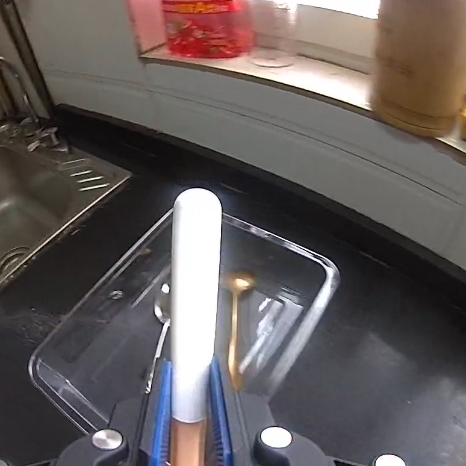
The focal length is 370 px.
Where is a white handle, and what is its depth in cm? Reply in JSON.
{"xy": [197, 215], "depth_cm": 13.7}
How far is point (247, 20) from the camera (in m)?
0.361
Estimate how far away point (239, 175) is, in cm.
47.9
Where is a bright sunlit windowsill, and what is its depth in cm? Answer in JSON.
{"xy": [344, 91], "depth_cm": 32.0}
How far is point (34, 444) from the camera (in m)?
0.325
